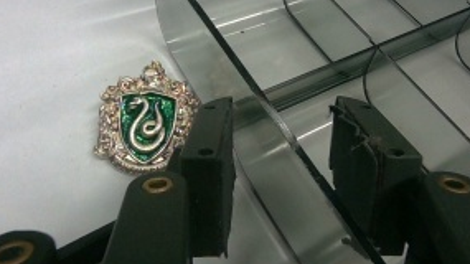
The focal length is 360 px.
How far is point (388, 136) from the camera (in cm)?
7.1
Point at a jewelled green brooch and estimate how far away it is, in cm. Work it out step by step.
Pixel: (149, 106)
Endpoints: (110, 159), (173, 80)
Span in pixels = √((173 - 110)² + (159 - 80)²) = 101 px
Real span ≈ 3.3 cm
Distance from the camera = focal length × real span / span in pixels = 360 × 3.3 / 101 = 11.8 cm
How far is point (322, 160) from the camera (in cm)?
12.9
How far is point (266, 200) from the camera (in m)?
0.113
